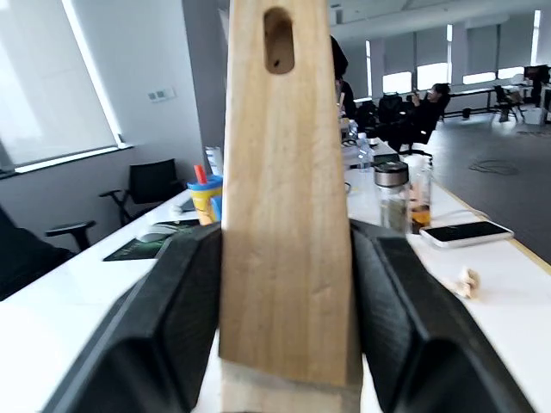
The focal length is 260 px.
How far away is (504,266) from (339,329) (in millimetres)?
544

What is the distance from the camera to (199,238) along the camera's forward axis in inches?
2.79

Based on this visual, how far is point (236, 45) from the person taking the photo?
0.09 metres

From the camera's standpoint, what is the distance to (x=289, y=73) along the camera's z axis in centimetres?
8.8

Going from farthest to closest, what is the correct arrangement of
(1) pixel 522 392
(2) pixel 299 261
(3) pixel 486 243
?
(3) pixel 486 243 → (2) pixel 299 261 → (1) pixel 522 392

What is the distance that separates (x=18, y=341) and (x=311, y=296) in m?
0.66

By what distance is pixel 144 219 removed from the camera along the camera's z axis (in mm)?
1075

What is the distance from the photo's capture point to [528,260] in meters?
0.46

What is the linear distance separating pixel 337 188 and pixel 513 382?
57 millimetres

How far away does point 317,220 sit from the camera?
78 mm

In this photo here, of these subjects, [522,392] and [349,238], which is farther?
[349,238]

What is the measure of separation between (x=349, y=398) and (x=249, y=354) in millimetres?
29

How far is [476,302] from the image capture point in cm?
39.5

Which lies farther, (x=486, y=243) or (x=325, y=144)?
(x=486, y=243)

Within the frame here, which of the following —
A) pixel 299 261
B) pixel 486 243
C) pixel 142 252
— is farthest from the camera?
pixel 142 252

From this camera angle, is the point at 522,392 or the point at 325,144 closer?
the point at 522,392

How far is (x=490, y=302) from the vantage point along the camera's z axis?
15.39 inches

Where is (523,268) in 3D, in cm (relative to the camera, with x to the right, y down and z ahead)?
(41.9, 8.2, 44.4)

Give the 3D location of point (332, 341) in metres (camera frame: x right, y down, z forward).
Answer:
(0.015, 0.033, 0.071)

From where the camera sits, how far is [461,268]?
47.2cm

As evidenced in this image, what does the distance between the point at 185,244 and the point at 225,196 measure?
22mm

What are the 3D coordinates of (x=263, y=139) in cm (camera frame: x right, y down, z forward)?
(-0.5, -2.6, 8.5)

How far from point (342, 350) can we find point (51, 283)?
0.87m
